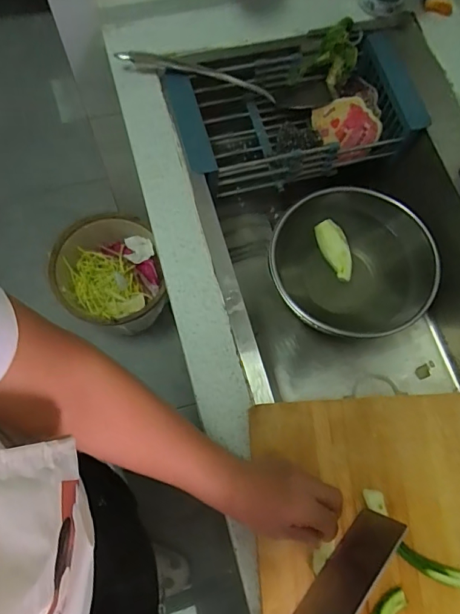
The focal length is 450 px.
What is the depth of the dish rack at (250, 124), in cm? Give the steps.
Opposite edges: (181, 141), (415, 87)
Real size: about 39.5 cm
Apparent size = sqrt((415 - 181)^2 + (141 - 87)^2) = 240 px
Distance from the camera = focal length * real size / apparent size = 450 * 39.5 / 240 = 74.1 cm
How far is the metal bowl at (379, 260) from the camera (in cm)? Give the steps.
Opposite edges: (268, 262), (440, 262)
Real size: about 28.0 cm
Apparent size = 440 - 268 = 172 px
Distance from the camera = focal length * real size / apparent size = 450 * 28.0 / 172 = 73.3 cm
